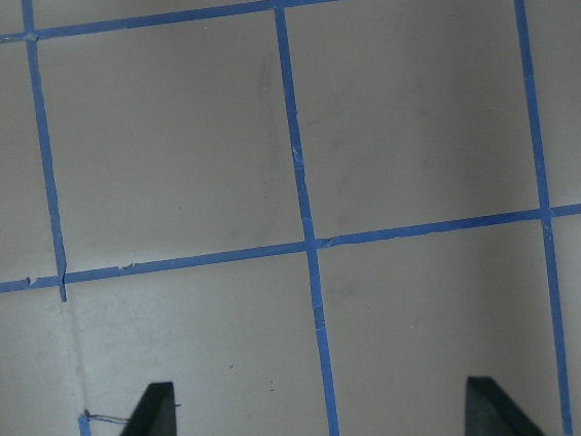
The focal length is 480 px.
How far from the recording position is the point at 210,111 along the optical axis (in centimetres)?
47.1

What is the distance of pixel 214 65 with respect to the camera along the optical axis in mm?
470

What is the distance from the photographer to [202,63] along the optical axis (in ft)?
1.539

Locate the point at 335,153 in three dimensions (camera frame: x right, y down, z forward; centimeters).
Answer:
(4.5, -6.4, 47.7)

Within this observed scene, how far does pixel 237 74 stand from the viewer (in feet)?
1.545

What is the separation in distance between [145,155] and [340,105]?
200 millimetres

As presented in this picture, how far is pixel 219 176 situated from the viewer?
0.474 metres

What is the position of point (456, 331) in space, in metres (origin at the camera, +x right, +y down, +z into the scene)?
(0.168, 0.115, 0.488)

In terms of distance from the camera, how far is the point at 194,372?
48.0 centimetres

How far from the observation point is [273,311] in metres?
0.481

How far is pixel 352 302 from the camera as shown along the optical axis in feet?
1.585

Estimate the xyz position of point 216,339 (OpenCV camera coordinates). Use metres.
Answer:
(-0.074, 0.122, 0.479)

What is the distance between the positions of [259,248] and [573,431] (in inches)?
14.79

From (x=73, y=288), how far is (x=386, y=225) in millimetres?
318

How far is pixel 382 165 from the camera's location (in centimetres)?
47.9

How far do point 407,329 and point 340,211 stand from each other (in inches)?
5.43

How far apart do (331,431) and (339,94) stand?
34.0 centimetres

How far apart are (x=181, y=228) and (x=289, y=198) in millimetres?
111
